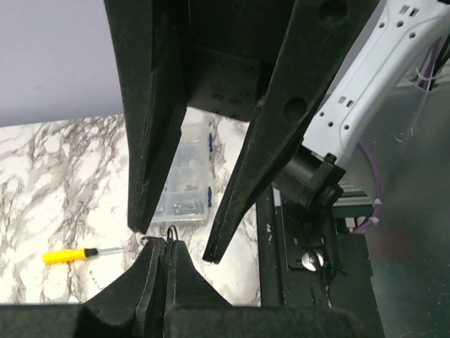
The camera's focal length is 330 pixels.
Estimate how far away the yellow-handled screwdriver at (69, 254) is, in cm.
56.4
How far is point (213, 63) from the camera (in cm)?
14.8
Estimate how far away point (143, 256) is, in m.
0.119
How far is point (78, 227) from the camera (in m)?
0.603
